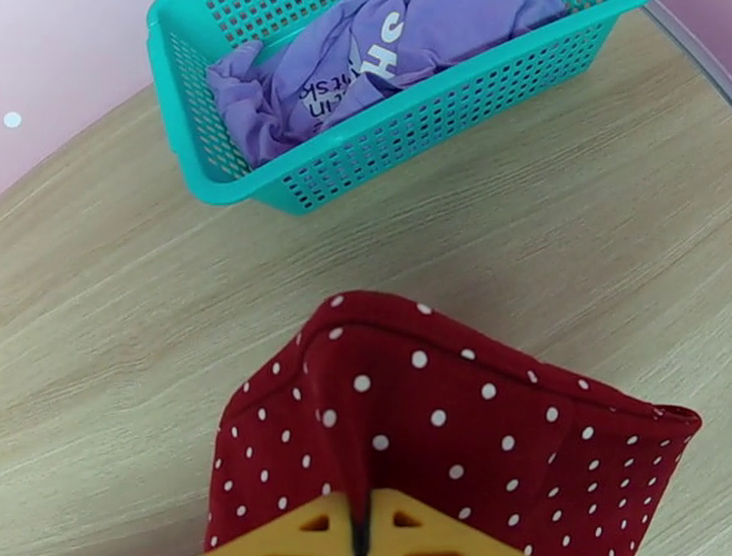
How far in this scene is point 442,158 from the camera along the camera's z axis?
14.99 inches

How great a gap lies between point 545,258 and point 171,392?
0.287 meters

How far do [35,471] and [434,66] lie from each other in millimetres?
485

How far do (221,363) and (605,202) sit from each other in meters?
0.299

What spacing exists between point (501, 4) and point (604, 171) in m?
0.152

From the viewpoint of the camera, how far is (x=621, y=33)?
384mm

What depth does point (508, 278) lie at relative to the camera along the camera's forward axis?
13.32 inches

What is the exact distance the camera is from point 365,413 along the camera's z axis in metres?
0.095

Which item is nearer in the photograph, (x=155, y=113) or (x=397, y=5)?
(x=397, y=5)

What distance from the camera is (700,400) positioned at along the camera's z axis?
0.277m

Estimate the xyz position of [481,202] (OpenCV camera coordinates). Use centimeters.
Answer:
(8.2, -5.3, 36.2)

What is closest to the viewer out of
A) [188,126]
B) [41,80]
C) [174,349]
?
[188,126]

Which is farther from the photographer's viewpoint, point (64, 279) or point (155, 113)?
point (155, 113)

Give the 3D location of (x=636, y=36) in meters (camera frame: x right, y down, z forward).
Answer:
(0.245, -0.213, 0.379)

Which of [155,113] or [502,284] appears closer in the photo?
[502,284]

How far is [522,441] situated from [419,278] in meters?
0.249

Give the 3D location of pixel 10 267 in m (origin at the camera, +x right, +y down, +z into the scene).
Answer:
(-0.385, -0.007, 0.463)

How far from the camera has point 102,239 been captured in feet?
1.434

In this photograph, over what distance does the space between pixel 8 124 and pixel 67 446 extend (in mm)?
356

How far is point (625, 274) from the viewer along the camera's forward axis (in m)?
0.319

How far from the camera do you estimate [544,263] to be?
336 mm

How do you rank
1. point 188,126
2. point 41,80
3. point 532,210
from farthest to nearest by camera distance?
point 41,80, point 532,210, point 188,126

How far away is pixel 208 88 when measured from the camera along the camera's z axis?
0.386 m
